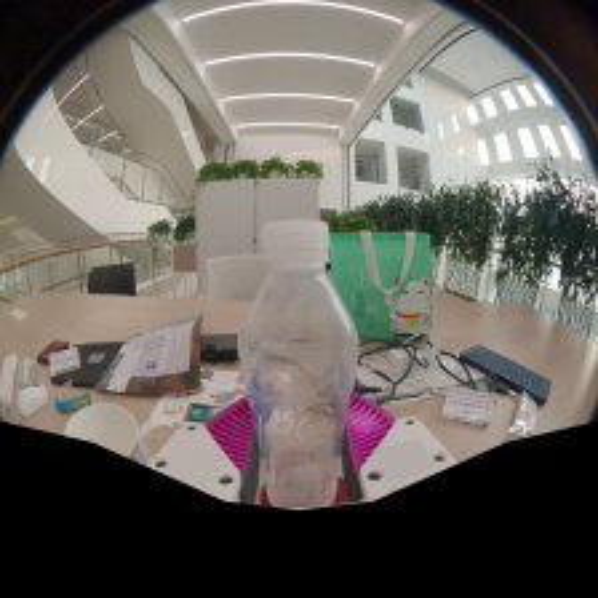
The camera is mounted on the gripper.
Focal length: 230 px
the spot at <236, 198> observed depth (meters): 2.6
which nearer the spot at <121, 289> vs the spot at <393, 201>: spot at <121, 289>
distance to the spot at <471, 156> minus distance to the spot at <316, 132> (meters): -3.1
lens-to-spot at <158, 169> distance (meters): 4.2
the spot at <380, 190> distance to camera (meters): 6.0
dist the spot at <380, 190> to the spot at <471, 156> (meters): 3.1
